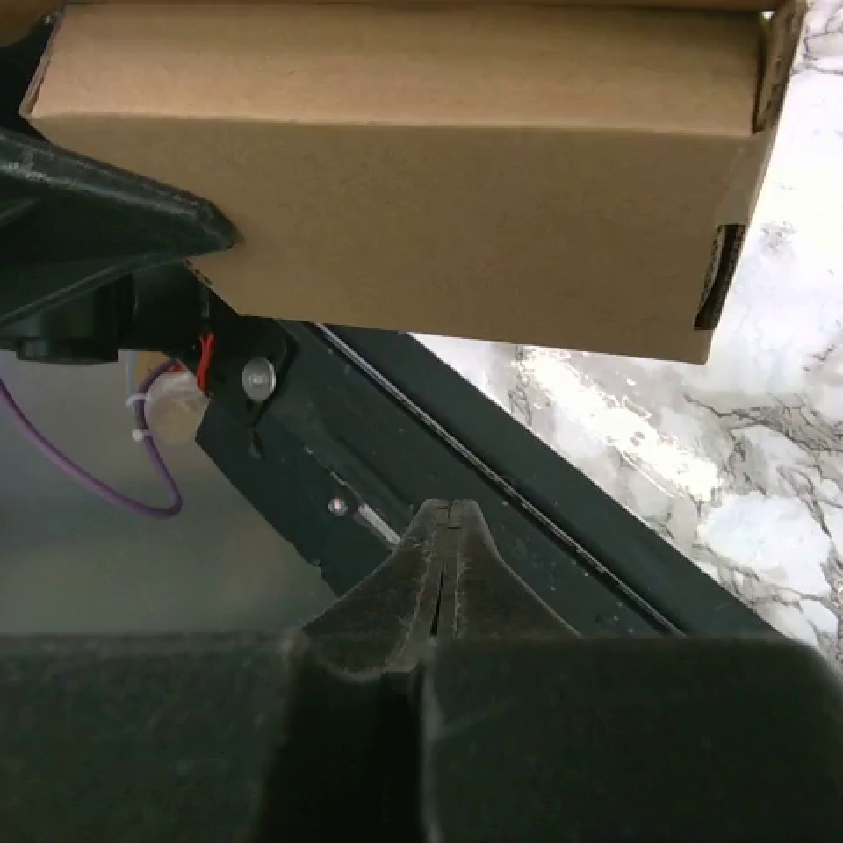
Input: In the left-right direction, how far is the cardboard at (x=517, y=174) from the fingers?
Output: 1.2 cm right.
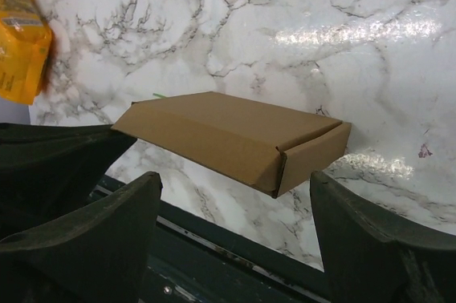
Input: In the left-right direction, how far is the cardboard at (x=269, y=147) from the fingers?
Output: 1.7 cm right.
